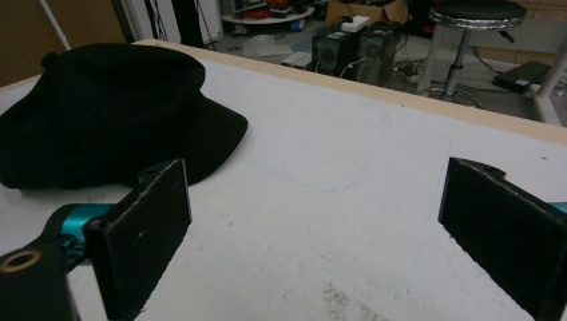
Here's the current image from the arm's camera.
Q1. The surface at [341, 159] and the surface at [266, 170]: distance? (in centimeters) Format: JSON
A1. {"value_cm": 8}

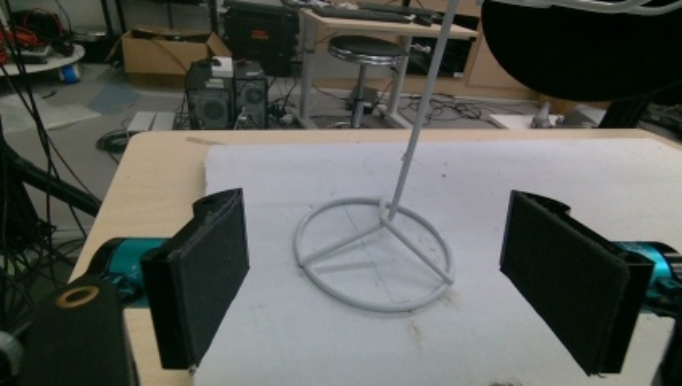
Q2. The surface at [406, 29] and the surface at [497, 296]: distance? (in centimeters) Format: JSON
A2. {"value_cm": 144}

